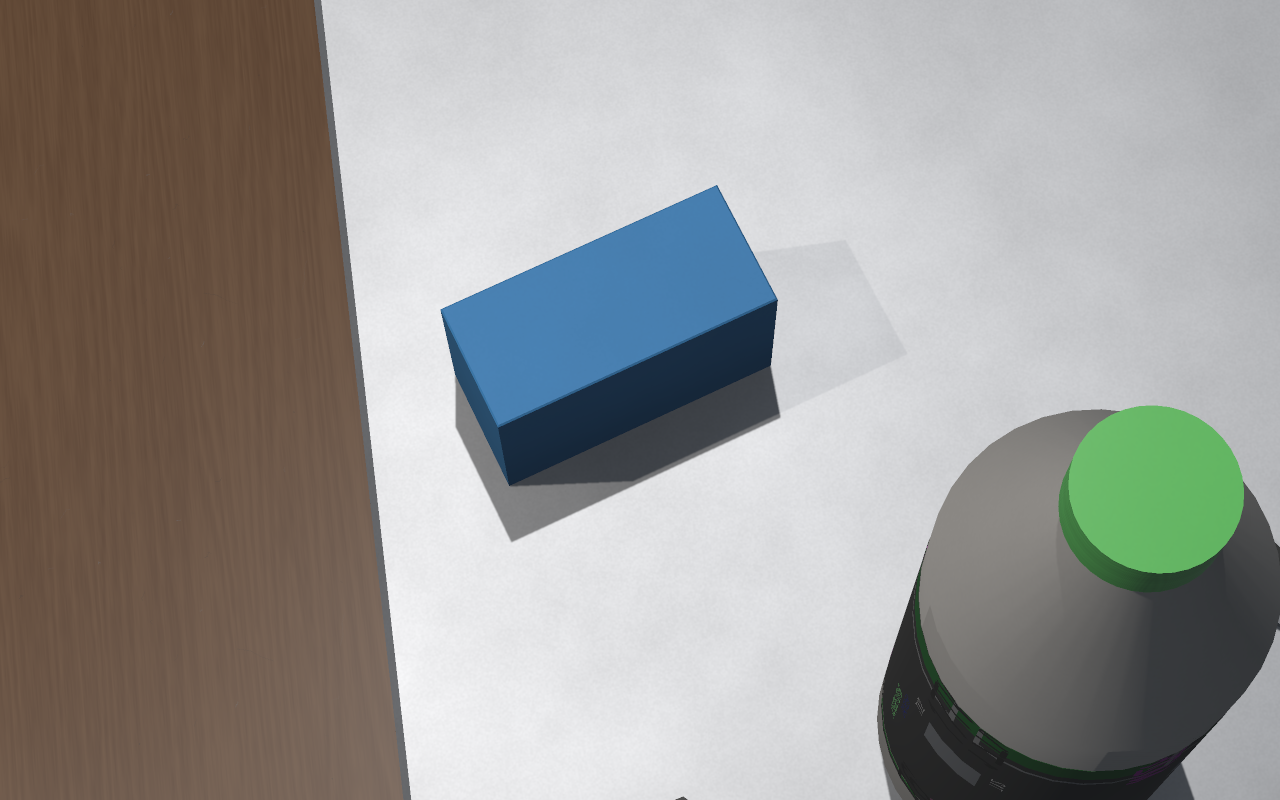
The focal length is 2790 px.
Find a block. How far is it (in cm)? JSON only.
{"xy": [612, 334], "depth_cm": 64.4}
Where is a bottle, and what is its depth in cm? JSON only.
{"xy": [1080, 612], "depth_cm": 49.9}
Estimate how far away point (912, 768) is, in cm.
62.4
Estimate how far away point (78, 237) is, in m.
1.366
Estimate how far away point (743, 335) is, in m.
0.660
